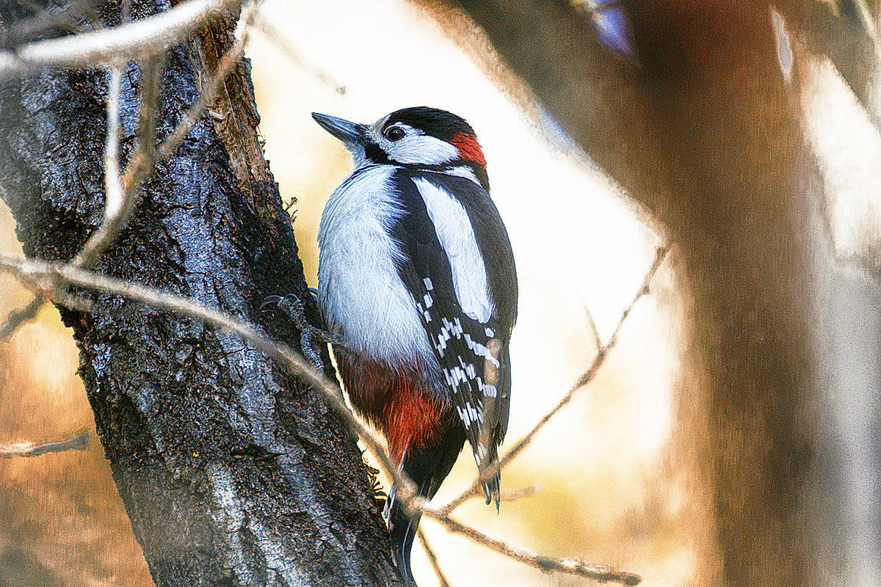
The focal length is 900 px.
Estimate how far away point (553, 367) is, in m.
0.434
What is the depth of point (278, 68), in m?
0.428
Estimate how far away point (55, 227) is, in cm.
34.5
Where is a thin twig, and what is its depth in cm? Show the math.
Position in the image: (565, 398)
Opposite edges: (444, 514), (669, 247)
Size in pixels = √((669 − 444)² + (514 − 247)²) = 349 px
Physical size ≈ 12.5 cm
Depth = focal length × physical size ÷ size in pixels = 900 × 12.5 ÷ 349 = 32.2 cm
